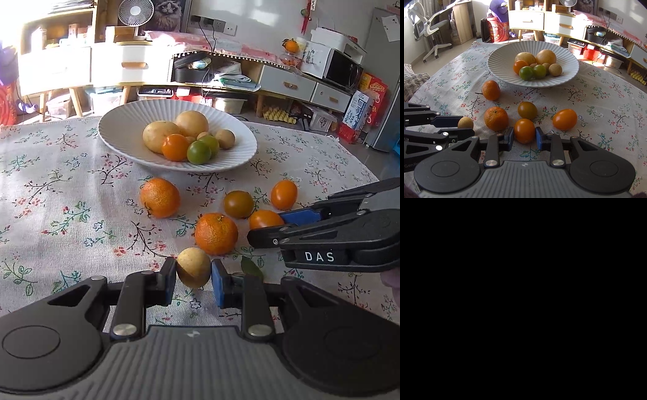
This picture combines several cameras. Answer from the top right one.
Q: distance between the point at 451,62 and the white ribbed plate at 501,67? Roughly 23.5 centimetres.
Which has more distance from the camera: the mandarin at 496,118 or the point at 613,77? The point at 613,77.
Estimate the camera's range to the point at 456,126. Roughly 14.9 centimetres.
Report the point-to-point distance between the dark greenish tomato at 527,110 and the orange tomato at 524,130. Roughly 4.7 centimetres.
Based on this photo, what's the distance between the point at 596,19 and the mandarin at 496,118? Roughly 111.9 centimetres.
